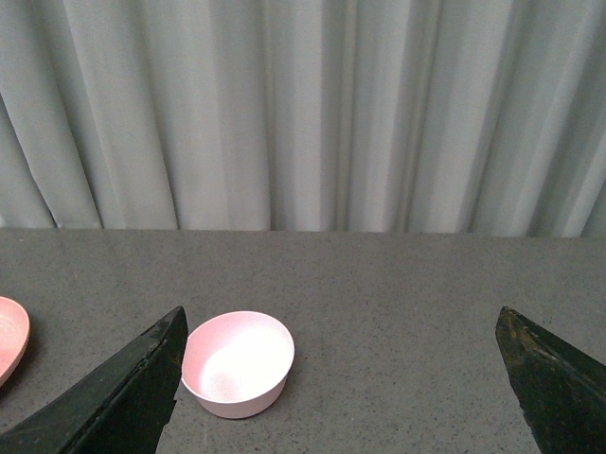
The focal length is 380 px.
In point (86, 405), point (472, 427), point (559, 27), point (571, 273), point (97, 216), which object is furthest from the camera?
point (97, 216)

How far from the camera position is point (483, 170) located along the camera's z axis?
2.242 feet

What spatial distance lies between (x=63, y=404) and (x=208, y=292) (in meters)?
0.498

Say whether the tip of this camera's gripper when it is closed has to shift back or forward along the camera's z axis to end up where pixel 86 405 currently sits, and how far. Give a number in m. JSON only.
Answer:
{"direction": "back", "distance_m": 0.035}

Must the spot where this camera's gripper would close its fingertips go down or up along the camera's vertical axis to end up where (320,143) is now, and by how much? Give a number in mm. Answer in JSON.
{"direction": "up", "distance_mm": 167}

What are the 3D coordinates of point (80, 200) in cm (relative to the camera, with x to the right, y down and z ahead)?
(-39.8, -5.5, 66.9)

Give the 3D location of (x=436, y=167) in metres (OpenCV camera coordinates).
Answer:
(0.237, -0.113, 0.668)

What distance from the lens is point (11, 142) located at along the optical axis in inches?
24.15

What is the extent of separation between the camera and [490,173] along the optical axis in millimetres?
695

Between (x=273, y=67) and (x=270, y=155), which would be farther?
(x=270, y=155)

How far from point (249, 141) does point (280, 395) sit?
394 mm

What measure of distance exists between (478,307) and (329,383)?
0.246 m

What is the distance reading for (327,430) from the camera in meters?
0.372

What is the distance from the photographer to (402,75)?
0.564 m

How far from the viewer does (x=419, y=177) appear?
700 mm

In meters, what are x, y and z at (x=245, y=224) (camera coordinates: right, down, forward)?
(-0.108, -0.013, 0.705)

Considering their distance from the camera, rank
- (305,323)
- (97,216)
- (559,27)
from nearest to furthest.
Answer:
1. (305,323)
2. (559,27)
3. (97,216)

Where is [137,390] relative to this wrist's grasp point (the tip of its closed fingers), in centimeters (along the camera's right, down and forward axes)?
(-4.1, 0.9, -2.5)

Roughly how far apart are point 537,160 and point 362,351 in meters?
0.451

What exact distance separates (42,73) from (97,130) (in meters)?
0.105

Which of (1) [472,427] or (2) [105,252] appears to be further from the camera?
(2) [105,252]

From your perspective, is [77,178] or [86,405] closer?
[86,405]

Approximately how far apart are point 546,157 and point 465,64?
8.45 inches

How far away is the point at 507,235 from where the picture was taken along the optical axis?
714mm

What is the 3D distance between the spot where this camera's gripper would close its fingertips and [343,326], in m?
0.406

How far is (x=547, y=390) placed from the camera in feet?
0.265

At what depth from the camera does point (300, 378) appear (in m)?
0.424
